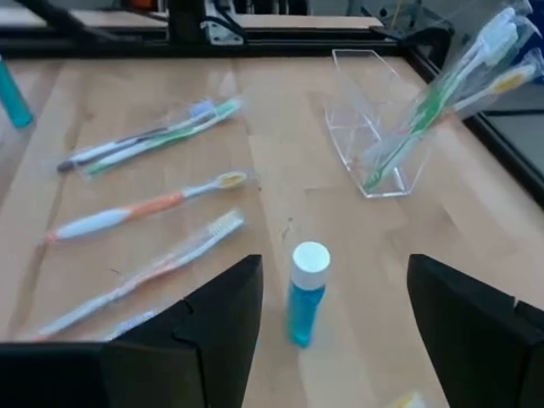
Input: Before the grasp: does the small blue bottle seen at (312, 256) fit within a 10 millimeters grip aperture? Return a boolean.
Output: false
